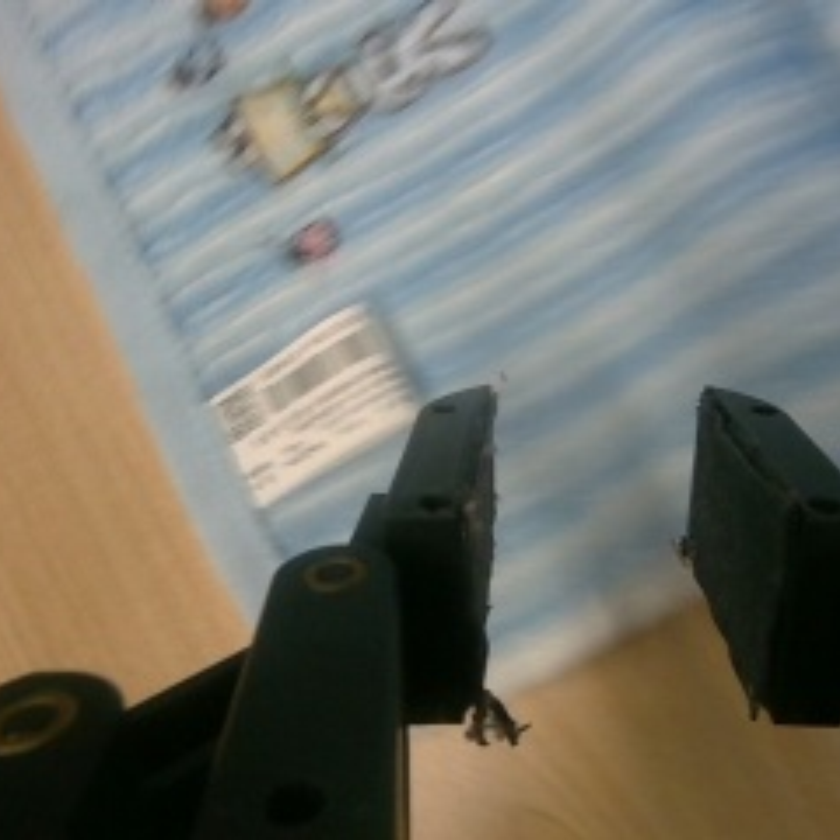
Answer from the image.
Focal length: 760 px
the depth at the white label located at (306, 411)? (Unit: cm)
16.1cm.
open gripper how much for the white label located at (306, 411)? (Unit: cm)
2.8cm.
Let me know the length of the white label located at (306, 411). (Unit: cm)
4.0cm.
